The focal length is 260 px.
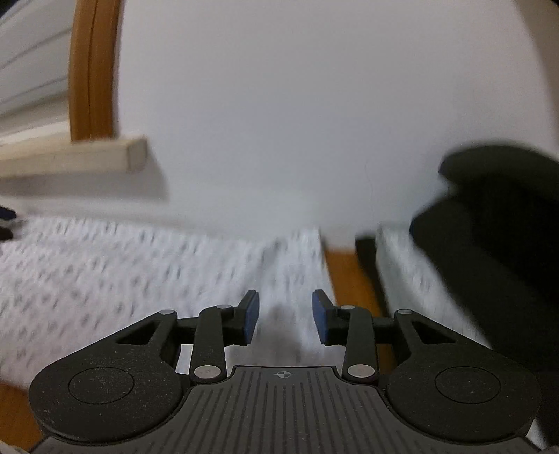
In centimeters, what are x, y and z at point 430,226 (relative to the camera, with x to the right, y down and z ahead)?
(12.8, -0.4, 21.0)

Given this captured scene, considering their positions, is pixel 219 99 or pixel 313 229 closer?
pixel 219 99

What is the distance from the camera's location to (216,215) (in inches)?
10.58

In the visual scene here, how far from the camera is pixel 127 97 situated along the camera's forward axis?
0.650 ft

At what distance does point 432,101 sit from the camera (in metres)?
0.209

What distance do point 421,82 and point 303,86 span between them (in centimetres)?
11.8

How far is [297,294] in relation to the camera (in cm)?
21.4

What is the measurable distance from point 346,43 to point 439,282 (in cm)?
21.9

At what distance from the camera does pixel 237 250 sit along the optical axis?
0.262 metres

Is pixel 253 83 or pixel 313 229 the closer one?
pixel 253 83

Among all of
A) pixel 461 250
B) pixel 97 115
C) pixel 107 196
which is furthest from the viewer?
pixel 107 196

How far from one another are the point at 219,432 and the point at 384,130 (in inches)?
10.07

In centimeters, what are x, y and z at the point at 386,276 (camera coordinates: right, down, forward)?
(8.9, 4.0, 22.0)

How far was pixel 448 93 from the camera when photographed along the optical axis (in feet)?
0.667

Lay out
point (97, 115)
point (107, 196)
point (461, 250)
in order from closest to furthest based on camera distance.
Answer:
point (461, 250) → point (97, 115) → point (107, 196)

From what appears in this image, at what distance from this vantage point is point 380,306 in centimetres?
21.5

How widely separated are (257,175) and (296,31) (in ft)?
0.469

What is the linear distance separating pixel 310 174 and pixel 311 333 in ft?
0.481

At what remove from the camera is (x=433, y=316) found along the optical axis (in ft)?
0.516

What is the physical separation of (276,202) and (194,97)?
13.1cm

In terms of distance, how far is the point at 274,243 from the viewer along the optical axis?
27.7cm

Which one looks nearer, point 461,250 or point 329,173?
point 461,250

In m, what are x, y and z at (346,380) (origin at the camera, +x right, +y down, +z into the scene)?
(0.015, 0.037, 0.056)
